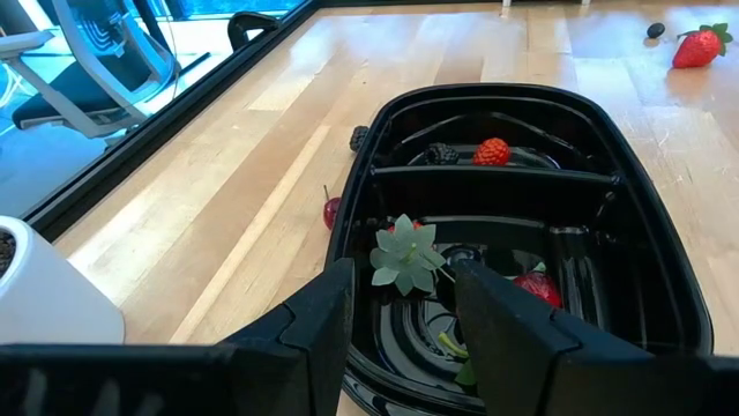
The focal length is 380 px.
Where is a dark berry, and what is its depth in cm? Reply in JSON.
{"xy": [655, 30], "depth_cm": 41.6}
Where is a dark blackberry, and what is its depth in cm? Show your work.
Location: (440, 155)
Edges: (424, 154), (457, 154)
Size in the image = 457 - 424 = 33 px
Real size ≈ 2.5 cm
Depth = focal length · real size / size in the image = 380 · 2.5 / 33 = 28.8 cm
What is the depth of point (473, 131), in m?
0.287
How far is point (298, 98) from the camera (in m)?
0.397
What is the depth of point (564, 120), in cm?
25.8
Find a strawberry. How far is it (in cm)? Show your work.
Location: (704, 44)
Edges: (694, 31), (707, 63)
Size in the image = √((707 - 694)² + (63 - 31)²) = 35 px
Real size ≈ 3.2 cm
Depth = focal length · real size / size in the image = 380 · 3.2 / 35 = 34.7 cm
